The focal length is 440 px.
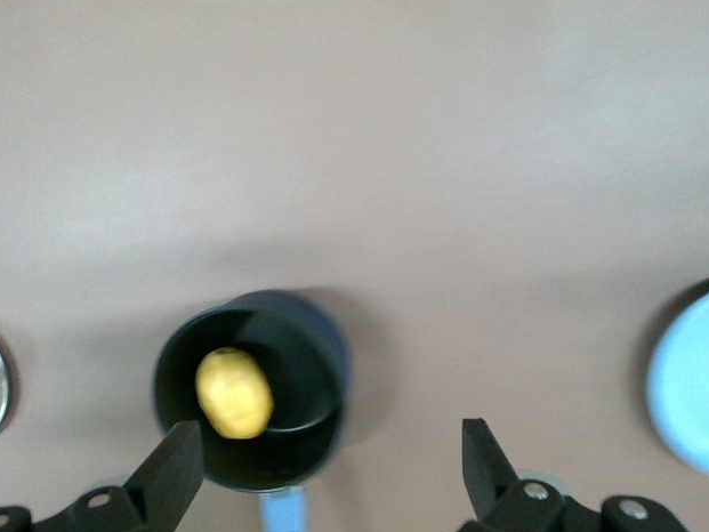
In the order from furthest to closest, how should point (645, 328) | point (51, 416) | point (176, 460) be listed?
point (51, 416) > point (645, 328) > point (176, 460)

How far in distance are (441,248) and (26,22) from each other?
0.46 meters

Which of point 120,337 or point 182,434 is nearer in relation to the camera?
point 182,434

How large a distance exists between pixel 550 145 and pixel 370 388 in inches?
11.58

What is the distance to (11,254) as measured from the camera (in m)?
0.48

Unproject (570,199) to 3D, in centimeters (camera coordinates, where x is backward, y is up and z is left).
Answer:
(-40.2, 6.1, -19.9)

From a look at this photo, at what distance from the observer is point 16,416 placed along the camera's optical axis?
1.707 ft

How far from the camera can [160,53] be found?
427 mm

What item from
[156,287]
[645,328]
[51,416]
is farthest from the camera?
[51,416]

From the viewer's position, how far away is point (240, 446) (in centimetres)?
42.8

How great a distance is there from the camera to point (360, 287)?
0.44 meters

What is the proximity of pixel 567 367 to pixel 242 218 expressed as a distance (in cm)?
35.4

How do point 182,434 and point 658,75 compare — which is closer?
point 182,434

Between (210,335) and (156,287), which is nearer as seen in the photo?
(210,335)

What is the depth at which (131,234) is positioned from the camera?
0.46 metres

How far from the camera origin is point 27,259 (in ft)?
1.58

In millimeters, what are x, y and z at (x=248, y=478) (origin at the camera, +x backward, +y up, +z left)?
(-400, -193, 96)

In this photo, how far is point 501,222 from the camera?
414 mm

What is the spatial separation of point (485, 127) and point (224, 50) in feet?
0.85

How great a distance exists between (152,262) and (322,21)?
0.962 feet

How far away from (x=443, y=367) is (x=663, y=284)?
219mm

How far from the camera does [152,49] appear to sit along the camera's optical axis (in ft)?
1.40

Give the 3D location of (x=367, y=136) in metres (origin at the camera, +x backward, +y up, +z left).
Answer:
(-0.418, 0.123, -0.012)
